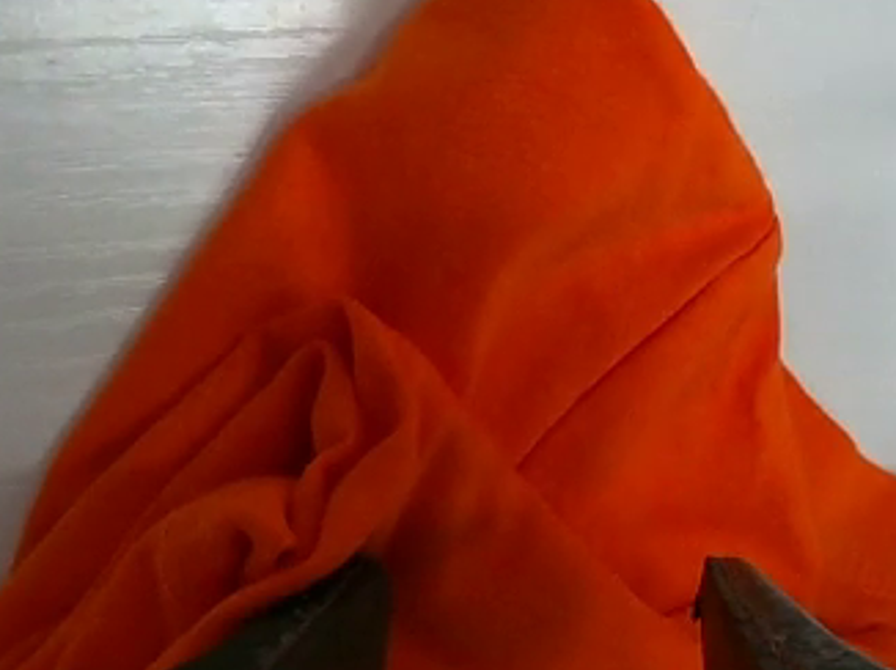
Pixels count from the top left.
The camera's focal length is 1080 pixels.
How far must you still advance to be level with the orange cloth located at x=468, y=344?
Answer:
0.9 in.
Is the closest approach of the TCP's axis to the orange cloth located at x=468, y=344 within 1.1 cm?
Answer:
No.
